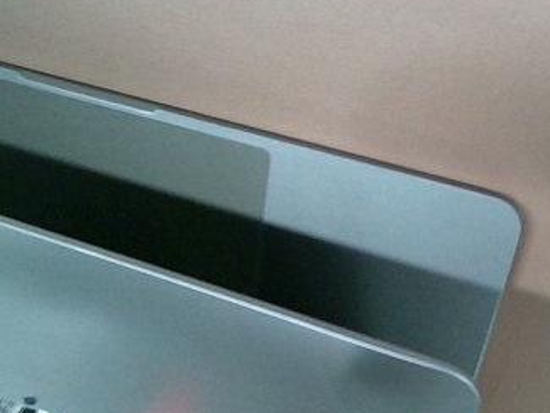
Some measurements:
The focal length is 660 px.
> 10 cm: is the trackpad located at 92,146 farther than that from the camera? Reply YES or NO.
YES
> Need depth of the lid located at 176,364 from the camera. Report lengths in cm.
17.6 cm
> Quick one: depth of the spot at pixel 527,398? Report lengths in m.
0.219 m
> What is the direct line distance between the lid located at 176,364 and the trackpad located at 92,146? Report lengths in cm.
9.9 cm
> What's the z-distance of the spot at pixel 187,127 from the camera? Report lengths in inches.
8.9 in
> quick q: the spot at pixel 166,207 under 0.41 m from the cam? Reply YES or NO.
YES
